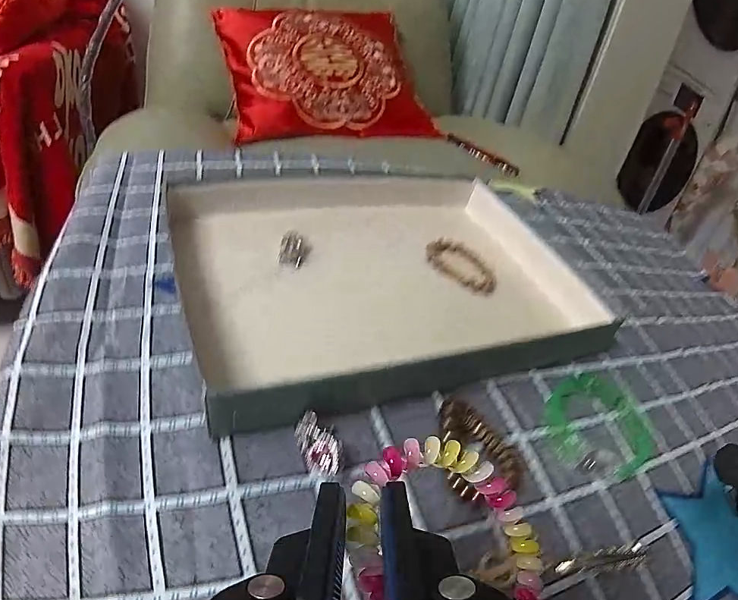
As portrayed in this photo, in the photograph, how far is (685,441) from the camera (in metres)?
0.277

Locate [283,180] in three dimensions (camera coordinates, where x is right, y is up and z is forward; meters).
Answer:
(-0.069, 0.098, 0.369)

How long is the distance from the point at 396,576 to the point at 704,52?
83.04 inches

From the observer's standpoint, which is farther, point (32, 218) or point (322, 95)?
point (322, 95)

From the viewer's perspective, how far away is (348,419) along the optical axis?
236mm

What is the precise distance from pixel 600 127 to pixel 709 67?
36.55 inches

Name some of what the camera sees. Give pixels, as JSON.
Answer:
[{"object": "pastel beaded bracelet", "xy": [453, 509]}]

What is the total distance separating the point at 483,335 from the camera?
0.309 metres

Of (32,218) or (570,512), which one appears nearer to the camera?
(570,512)

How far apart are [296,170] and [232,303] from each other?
22.3cm

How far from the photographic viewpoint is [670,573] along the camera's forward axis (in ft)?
0.627

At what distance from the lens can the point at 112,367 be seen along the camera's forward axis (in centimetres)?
22.9

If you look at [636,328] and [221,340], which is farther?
[636,328]

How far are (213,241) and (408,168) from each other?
0.867 ft

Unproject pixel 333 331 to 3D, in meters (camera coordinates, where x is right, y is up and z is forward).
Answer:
(-0.021, -0.019, 0.280)

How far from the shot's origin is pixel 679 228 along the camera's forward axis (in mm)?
1924

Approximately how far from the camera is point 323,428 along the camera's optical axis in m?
0.225

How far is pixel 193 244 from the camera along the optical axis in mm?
323
